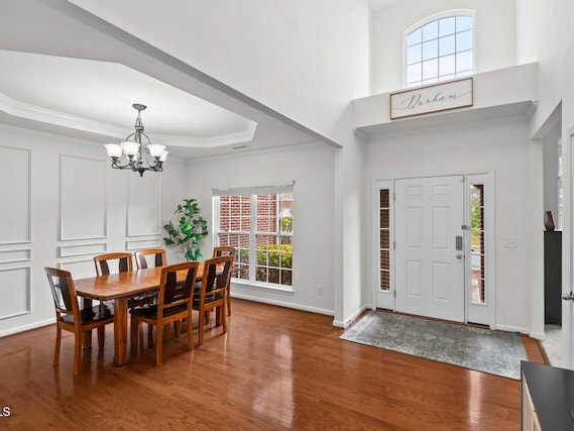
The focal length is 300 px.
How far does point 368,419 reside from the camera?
2089 mm

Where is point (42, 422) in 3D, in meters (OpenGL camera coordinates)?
(-1.70, -1.45, -2.17)

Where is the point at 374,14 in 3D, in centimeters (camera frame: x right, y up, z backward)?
(153, 348, -512)

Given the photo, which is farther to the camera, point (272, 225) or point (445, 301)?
point (272, 225)

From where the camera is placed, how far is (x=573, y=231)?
2022 mm

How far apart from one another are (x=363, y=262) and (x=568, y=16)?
333 cm

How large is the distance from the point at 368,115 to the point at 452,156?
1.25 meters

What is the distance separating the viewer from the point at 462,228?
3.86 m

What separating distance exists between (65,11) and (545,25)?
12.6 ft

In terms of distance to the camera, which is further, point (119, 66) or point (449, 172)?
point (449, 172)

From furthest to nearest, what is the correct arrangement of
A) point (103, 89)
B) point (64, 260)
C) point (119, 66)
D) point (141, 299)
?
point (64, 260), point (141, 299), point (103, 89), point (119, 66)

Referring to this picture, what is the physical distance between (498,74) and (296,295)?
3.90 m

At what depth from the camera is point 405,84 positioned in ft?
16.1

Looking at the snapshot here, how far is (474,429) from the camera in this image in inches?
77.3

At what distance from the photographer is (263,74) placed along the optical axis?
2435 mm

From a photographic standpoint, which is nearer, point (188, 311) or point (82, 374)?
point (82, 374)

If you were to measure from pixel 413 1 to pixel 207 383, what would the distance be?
239 inches

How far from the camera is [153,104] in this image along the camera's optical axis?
346 centimetres

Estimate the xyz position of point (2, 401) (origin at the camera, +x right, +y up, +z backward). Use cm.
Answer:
(-221, -144, -242)

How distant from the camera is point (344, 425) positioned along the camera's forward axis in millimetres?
2034

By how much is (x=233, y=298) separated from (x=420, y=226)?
3.35 meters

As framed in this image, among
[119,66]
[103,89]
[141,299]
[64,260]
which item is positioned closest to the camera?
[119,66]

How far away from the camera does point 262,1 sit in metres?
2.40
